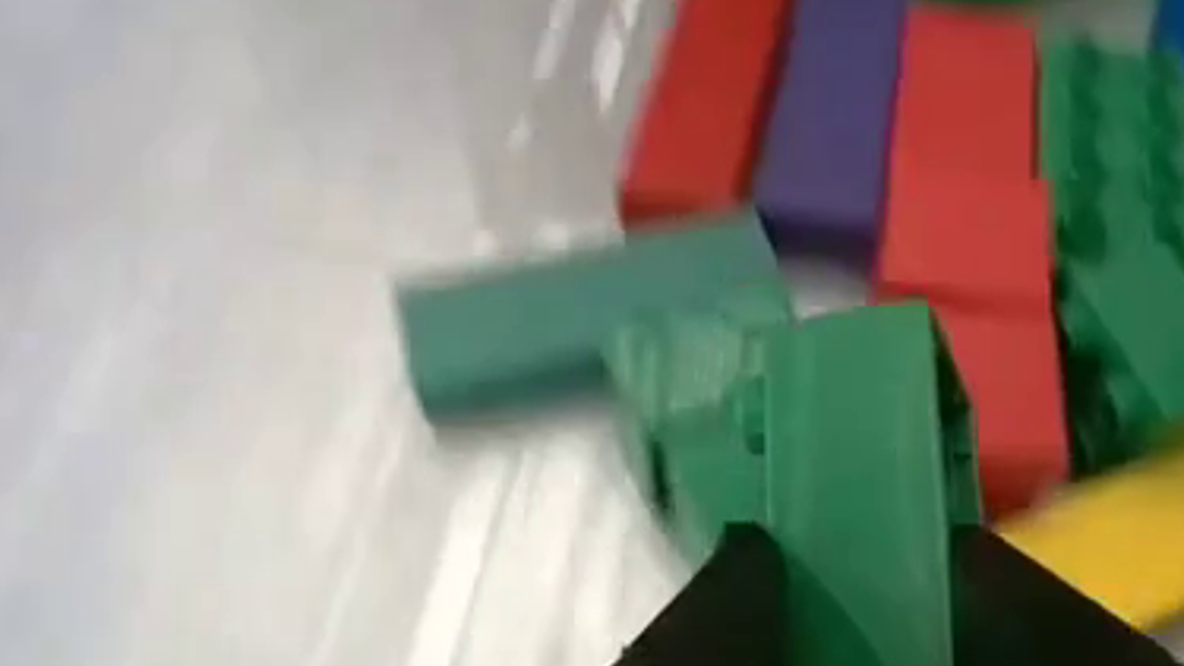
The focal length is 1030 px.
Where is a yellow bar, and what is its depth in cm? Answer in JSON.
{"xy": [1163, 535], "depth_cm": 17.2}
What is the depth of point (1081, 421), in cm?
18.2
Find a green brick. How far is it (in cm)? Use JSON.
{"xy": [513, 326], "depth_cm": 18.8}
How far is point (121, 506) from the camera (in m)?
0.185
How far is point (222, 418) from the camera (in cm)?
19.4
